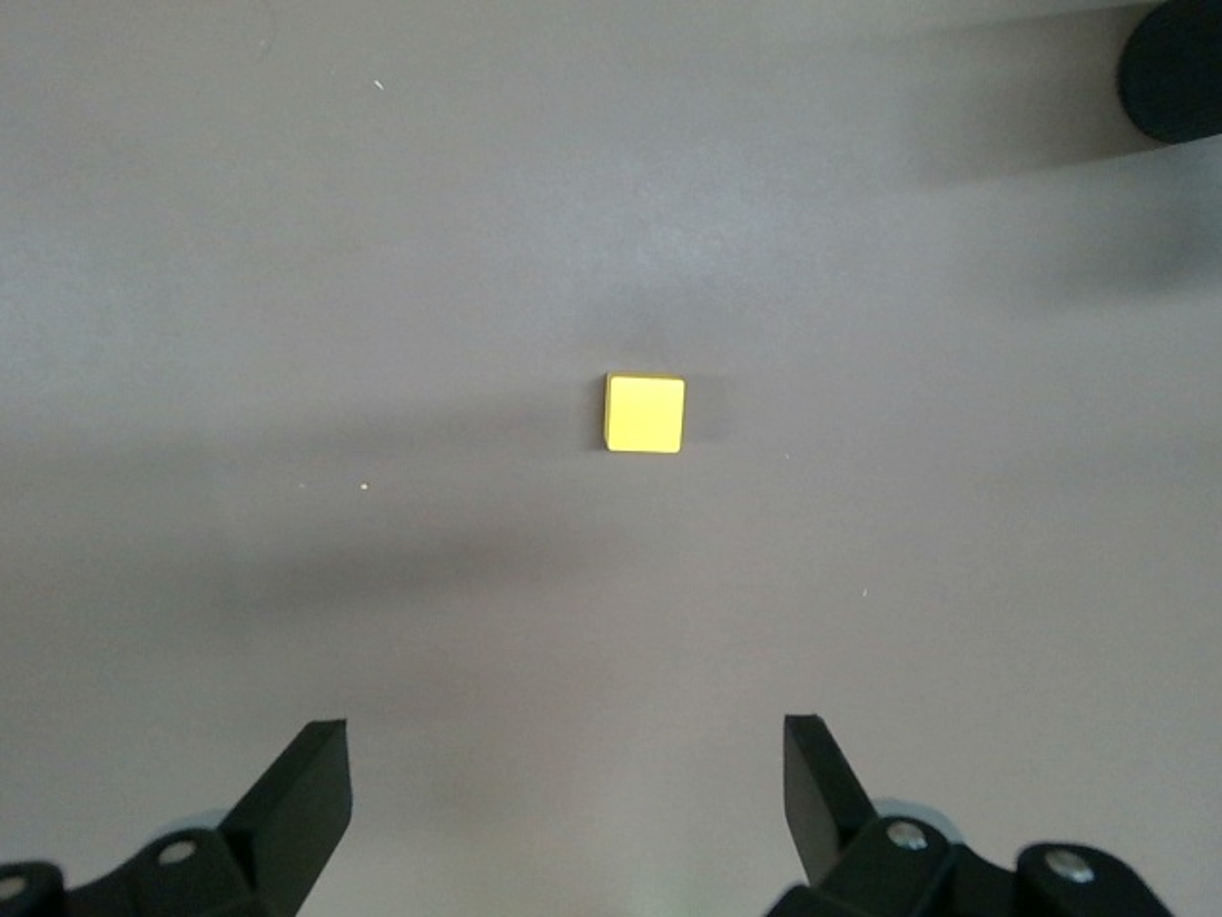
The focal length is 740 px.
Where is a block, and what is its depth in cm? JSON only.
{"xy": [644, 413], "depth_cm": 50.0}
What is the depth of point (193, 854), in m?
0.102
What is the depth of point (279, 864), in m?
0.120
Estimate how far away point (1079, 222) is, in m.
0.530
